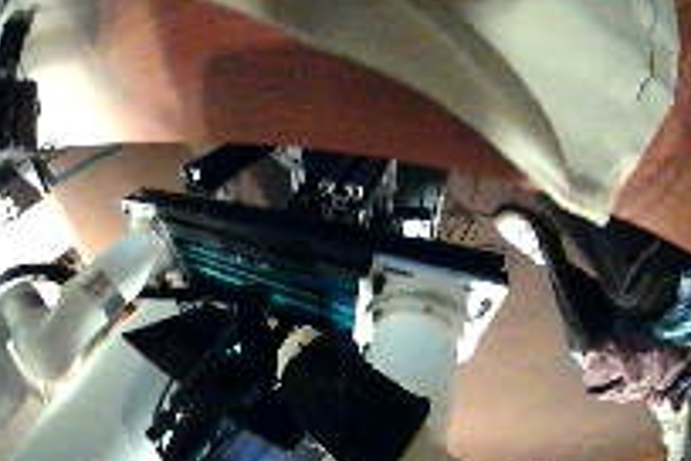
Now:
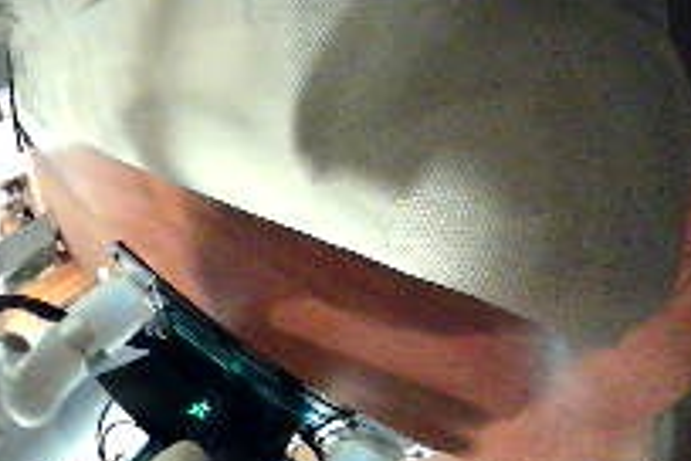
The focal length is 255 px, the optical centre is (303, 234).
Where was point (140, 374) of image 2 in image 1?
[167, 331]
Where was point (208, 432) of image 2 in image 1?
[233, 362]
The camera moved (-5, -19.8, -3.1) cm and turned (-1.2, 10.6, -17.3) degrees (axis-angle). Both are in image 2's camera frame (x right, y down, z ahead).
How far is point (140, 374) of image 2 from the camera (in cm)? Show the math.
In image 1: (167, 331)
Lens distortion: too large to triangulate
Depth by eye ~ 41.7 cm
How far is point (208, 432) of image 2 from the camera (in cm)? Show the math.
In image 1: (233, 362)
Lens distortion: too large to triangulate
Depth by eye ~ 33.9 cm
